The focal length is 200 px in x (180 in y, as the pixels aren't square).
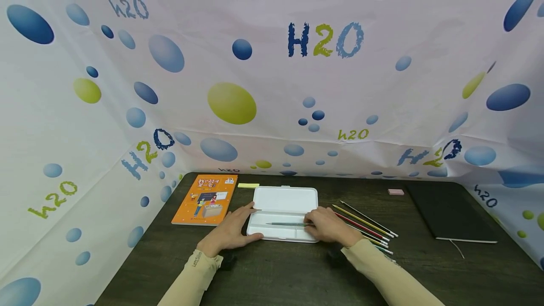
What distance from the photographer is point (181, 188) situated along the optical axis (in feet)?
2.384

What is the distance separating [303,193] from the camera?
0.630 m

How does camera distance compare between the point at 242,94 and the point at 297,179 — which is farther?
the point at 297,179

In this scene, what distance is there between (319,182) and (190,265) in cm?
47.5

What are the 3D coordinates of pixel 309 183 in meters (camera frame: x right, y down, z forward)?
(0.133, 0.124, 0.720)

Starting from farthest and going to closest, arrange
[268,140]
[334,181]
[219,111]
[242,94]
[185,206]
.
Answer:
[334,181]
[185,206]
[268,140]
[219,111]
[242,94]

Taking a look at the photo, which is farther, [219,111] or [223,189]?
[223,189]

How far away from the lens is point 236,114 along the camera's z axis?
512mm

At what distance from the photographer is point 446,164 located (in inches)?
23.30

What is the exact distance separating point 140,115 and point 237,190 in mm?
391

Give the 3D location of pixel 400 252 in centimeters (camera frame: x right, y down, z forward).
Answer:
(32.5, 28.0, 50.7)

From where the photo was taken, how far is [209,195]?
68.1 centimetres

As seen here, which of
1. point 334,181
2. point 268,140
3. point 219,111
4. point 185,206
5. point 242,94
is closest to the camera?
point 242,94

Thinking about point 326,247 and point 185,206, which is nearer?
point 326,247

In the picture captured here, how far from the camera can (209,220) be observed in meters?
0.599

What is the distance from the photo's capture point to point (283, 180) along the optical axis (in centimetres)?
74.2

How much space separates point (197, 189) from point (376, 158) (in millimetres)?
594

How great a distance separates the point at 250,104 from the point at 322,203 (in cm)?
40.7

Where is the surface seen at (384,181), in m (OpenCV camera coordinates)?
(0.400, 0.115, 0.715)

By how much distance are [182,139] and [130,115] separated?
0.154 m

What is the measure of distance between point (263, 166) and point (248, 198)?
0.419 ft

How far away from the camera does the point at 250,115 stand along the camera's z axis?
1.658ft

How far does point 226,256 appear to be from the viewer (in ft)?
1.616
